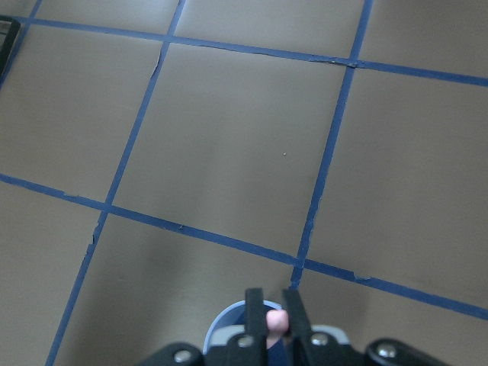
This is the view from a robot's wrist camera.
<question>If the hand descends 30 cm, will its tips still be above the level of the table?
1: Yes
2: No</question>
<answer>2</answer>
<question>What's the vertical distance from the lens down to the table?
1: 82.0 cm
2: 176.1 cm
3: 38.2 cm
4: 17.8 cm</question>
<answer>3</answer>
